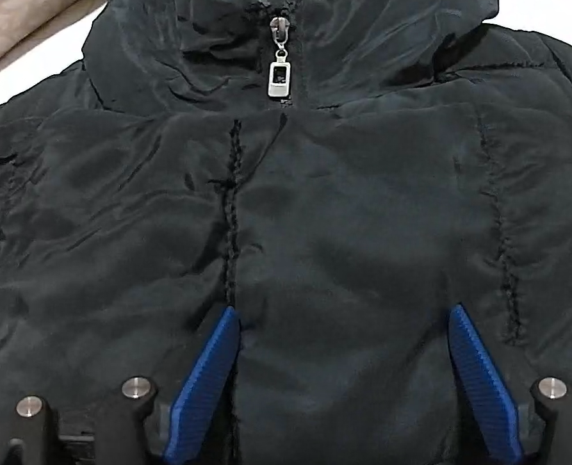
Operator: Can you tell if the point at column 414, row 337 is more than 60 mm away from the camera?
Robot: yes
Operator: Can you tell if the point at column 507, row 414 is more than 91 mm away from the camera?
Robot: no
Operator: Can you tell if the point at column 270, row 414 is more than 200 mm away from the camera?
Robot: no
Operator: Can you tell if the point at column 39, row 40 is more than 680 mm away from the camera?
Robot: no
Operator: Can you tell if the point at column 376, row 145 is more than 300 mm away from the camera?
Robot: no
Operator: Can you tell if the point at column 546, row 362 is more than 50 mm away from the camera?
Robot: yes
